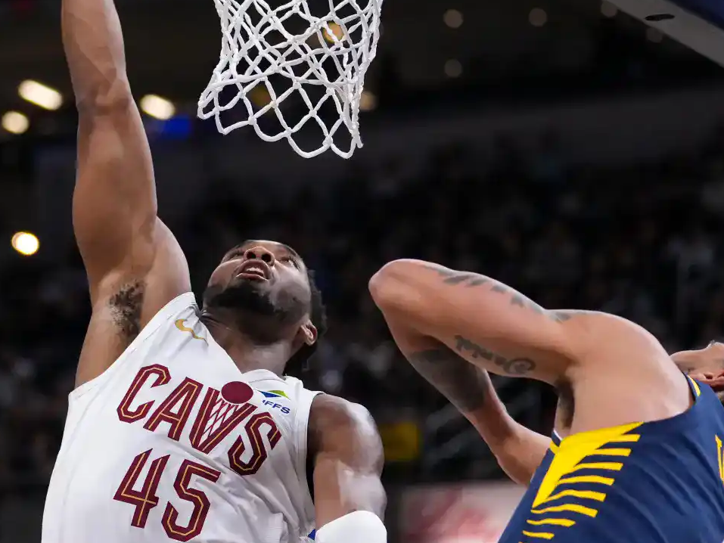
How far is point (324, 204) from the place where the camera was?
77.4 feet

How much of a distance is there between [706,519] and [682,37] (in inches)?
83.1

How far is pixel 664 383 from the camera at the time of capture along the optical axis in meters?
4.70

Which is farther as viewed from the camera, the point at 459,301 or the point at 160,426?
the point at 160,426

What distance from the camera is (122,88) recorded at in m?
6.58

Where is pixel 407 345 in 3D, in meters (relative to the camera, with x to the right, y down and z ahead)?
(0.09, 0.15, 5.36)

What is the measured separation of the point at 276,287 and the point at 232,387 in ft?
1.77

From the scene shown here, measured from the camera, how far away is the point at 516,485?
14380mm

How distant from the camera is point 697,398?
476 cm

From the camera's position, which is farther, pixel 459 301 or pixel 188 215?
pixel 188 215

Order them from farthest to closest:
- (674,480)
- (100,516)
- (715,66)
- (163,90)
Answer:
(163,90) → (715,66) → (100,516) → (674,480)

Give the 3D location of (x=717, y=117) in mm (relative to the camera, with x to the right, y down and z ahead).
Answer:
(3076, -1332, 22205)

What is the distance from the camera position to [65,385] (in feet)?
66.0

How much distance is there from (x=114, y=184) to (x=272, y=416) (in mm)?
783

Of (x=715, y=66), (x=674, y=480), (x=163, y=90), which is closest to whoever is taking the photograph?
(x=674, y=480)

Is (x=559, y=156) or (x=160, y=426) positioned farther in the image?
(x=559, y=156)

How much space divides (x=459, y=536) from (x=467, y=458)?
0.75 m

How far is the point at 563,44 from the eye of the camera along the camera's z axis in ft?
84.1

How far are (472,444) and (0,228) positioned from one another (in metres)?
11.4

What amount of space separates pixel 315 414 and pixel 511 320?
1.20 metres

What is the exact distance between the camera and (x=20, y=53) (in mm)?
27374

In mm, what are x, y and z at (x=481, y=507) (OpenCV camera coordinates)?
(683, 1347, 14677)

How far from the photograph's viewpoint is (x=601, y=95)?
23006mm
